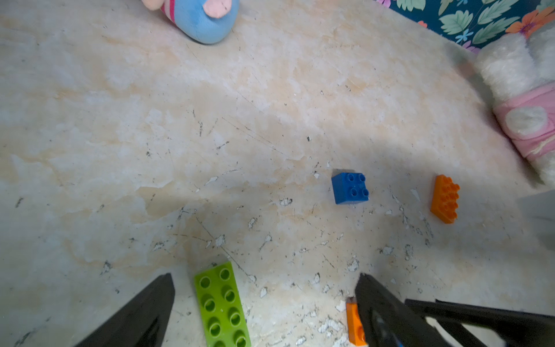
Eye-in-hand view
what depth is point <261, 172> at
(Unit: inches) 8.4 inches
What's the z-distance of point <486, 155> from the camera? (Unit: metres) 0.378 metres
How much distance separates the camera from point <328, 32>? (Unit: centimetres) 33.4 centimetres
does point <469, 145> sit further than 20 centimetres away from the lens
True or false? true
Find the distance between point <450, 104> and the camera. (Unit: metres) 0.392 metres
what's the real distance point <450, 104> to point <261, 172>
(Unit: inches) 17.3 inches
